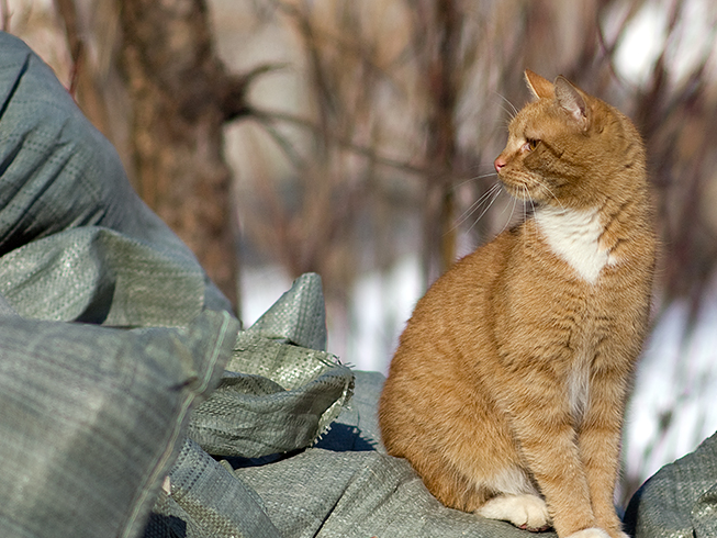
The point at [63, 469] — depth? Approximately 58.6 cm.
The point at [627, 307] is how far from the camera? Approximately 93.8 cm.
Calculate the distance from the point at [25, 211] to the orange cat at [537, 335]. Approximately 46.7 cm.
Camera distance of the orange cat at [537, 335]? Approximately 92.9 cm.
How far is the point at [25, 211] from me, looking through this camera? Approximately 101.6 cm.
